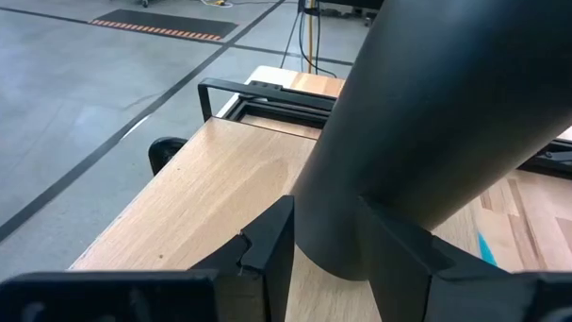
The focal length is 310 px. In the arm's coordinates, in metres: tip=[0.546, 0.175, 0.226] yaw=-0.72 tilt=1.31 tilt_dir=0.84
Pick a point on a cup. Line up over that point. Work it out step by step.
Cup: at (437, 105)
Spot straight below the gripper: (318, 275)
Gap right in the image ~ 0.025 m
Gap up in the image ~ -0.006 m (measured parallel to the ground, though from here the point appears above the landing spot)
Image right, in the arm's axes = (cos(yaw), sin(yaw)) = (cos(-0.72), sin(-0.72)) = (0.752, -0.659)
Image up, in the arm's axes = (-sin(yaw), cos(yaw)) = (0.659, 0.752)
Move = gap right * image right + gap up * image up = 0.025 * (0.752, -0.659) + (-0.006) * (0.659, 0.752) = (0.015, -0.021) m
Target = tip + move = (0.546, 0.175) + (0.015, -0.021) = (0.561, 0.154) m
Length of the move = sqrt(0.015**2 + (-0.021)**2) = 0.026 m
Lined up before moving (within 0.02 m)? 0.026 >= 0.02, so no
